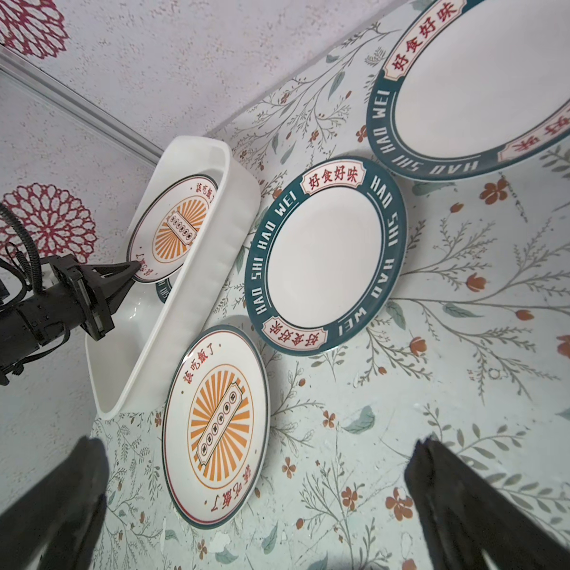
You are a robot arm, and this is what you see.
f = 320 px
To get my fingers lined up with the sunburst plate at (x=214, y=424), which way and how far do I move sideways in centimetres?
left 5.1 cm
